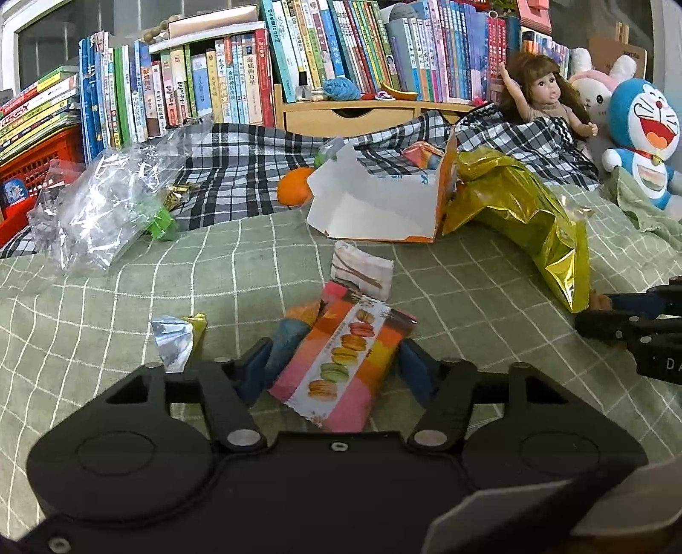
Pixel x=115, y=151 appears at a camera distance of 7.8 inches.
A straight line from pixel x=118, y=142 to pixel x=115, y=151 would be 12.8 inches long.
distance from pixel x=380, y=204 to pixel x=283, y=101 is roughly 14.6 inches
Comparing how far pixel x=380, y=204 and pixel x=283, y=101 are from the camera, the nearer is pixel x=380, y=204.
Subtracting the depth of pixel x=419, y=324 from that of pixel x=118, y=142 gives 9.6 inches.
